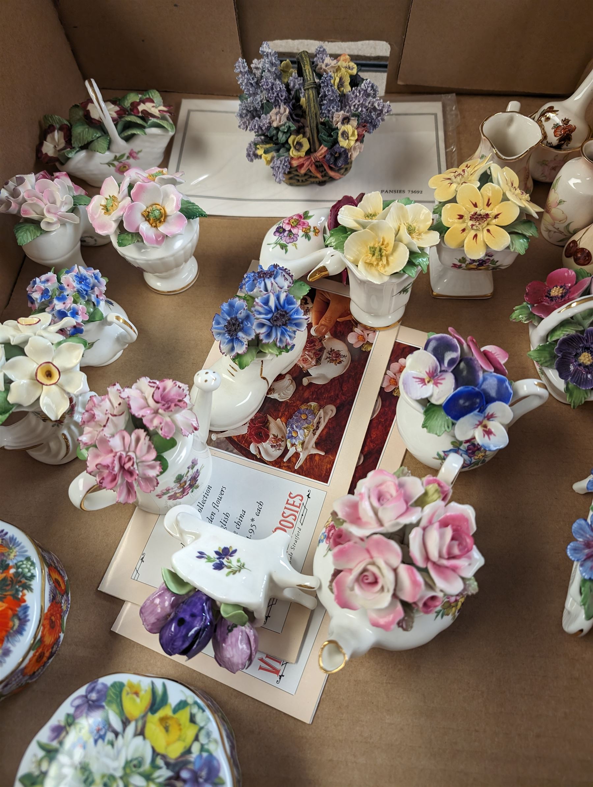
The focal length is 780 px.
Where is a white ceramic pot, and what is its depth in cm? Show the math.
Pixel: (447, 441)
Edge pixels: (405, 442), (547, 400)
Size in pixels = sqrt((547 - 405)^2 + (442 - 400)^2) = 148 px
Real size ≈ 6.3 cm
Depth = focal length * real size / size in pixels = 780 * 6.3 / 148 = 33.2 cm
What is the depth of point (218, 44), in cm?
45.7
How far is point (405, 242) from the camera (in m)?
0.347
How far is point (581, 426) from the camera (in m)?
0.376
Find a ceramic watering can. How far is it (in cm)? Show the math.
Pixel: (178, 468)
Edge pixels: (82, 509), (219, 385)
Size in pixels = sqrt((219 - 82)^2 + (509 - 385)^2) = 185 px
Real size ≈ 8.0 cm
Depth = focal length * real size / size in pixels = 780 * 8.0 / 185 = 33.7 cm
